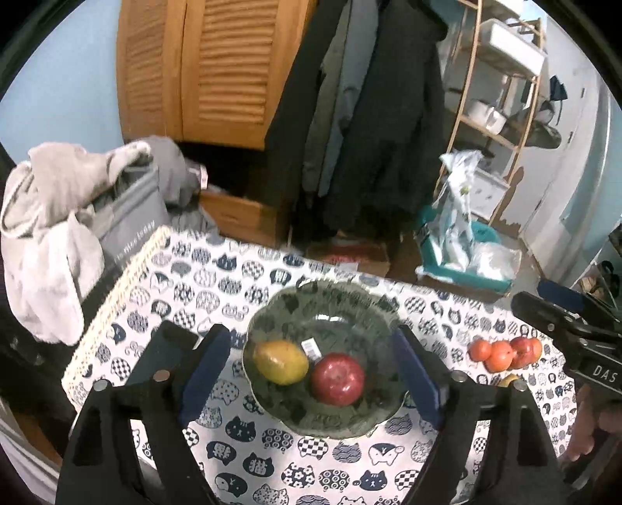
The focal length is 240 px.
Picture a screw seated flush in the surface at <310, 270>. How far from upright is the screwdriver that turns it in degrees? 0°
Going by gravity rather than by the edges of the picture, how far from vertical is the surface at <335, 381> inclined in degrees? 80°
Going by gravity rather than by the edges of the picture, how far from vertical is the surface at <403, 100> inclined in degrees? 19°
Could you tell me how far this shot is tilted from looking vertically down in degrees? 42°
